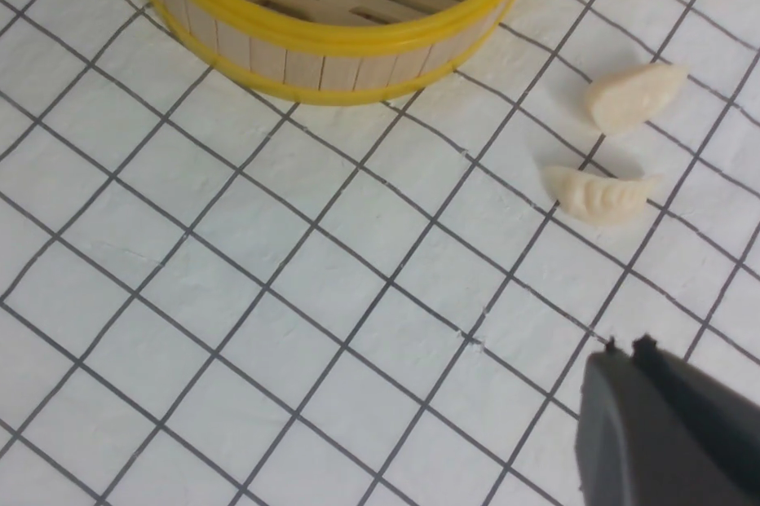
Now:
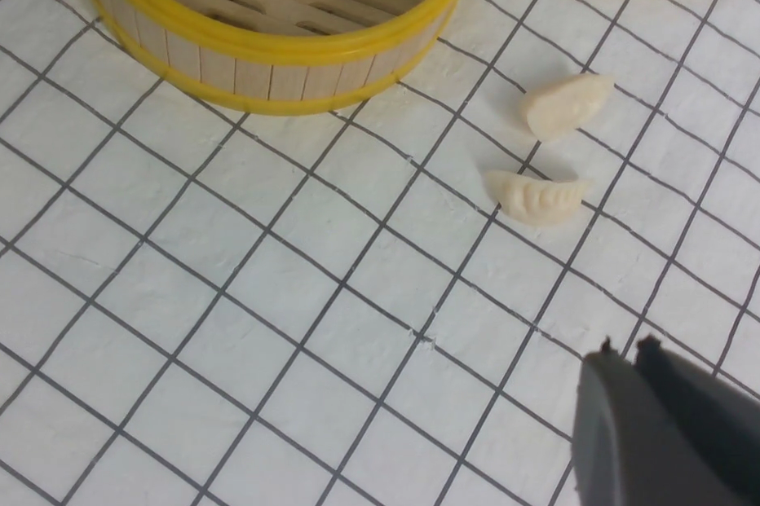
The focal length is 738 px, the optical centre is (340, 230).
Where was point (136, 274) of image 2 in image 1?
[181, 267]
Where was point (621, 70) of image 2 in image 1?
[696, 59]
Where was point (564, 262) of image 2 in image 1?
[625, 264]
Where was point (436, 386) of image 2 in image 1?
[485, 391]
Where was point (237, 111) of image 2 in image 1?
[287, 101]
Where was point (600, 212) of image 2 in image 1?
[666, 211]
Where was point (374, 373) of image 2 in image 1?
[420, 375]
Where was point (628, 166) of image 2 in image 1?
[698, 162]
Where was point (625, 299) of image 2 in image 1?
[688, 304]
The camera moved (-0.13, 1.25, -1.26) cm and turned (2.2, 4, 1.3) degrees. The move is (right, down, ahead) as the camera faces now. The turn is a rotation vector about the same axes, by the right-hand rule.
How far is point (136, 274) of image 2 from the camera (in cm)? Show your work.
Match in image 1: (181, 267)
Lens distortion: small
With the camera's turn undone = (181, 267) rotated by (-2.2, -4, -1.3) degrees = (127, 301)
Disparity in y = 301 − 274 = 27 px
Pixels from centre = 301 − 230 = 71 px
Depth = (focal length × move down − pixels from centre × move ahead) / disparity = (738 × 1.25 − 71 × (-1.26)) / 27 = (922.5 − (-89.46)) / 27 = 1011.96 / 27 = 37.5 cm
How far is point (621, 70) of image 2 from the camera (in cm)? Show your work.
Match in image 1: (696, 59)
Lens distortion: small
With the camera's turn undone = (696, 59) rotated by (-2.2, -4, -1.3) degrees = (628, 86)
Disparity in y = 86 − 70 = 16 px
Pixels from centre = 86 − 230 = -144 px
Depth = (focal length × move down − pixels from centre × move ahead) / disparity = (738 × 1.25 − (-144) × (-1.26)) / 16 = (922.5 − 181.44) / 16 = 741.06 / 16 = 46.3 cm
